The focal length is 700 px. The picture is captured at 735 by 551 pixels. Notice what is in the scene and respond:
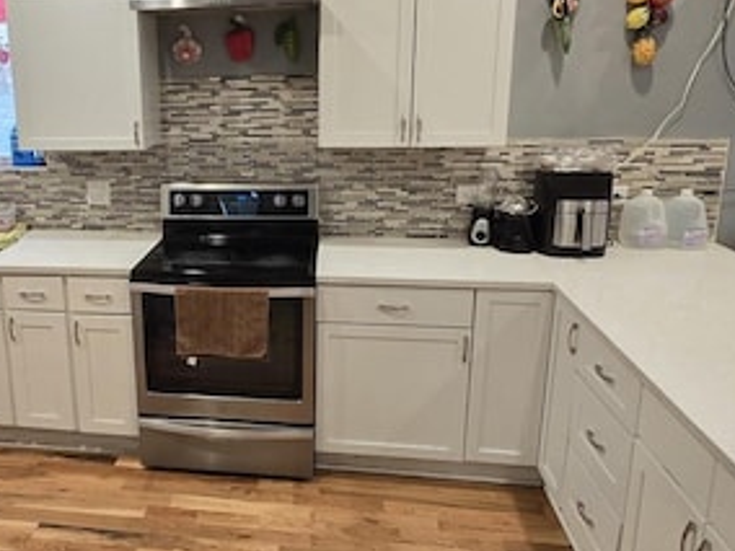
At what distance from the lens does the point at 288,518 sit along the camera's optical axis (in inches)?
102

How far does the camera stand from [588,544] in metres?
2.33

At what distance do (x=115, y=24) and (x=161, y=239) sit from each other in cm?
94

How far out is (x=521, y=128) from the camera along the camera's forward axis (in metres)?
3.14

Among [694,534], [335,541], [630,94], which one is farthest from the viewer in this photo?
[630,94]

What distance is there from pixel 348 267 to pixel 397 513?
917mm

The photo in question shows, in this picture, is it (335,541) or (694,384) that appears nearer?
(694,384)

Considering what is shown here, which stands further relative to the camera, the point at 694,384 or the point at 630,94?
the point at 630,94

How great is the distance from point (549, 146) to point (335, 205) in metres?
0.91

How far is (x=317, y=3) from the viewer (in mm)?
2535

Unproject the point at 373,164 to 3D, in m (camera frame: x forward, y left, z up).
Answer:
(3.11, 0.01, 0.49)

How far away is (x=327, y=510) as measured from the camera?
267 cm

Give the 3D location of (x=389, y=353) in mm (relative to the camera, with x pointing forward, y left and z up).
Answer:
(2728, -47, -284)

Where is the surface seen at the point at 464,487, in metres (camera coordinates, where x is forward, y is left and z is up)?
(2.91, -0.33, -0.81)

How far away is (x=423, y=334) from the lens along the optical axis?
2.71m

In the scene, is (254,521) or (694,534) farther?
(254,521)

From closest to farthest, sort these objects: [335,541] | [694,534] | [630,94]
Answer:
[694,534] < [335,541] < [630,94]

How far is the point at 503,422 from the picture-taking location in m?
2.82

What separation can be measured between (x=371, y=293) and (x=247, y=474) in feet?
2.93

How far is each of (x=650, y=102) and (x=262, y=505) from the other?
223 cm

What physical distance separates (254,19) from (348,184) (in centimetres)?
83

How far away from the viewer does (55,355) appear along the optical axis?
270 centimetres

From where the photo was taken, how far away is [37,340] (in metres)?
2.68
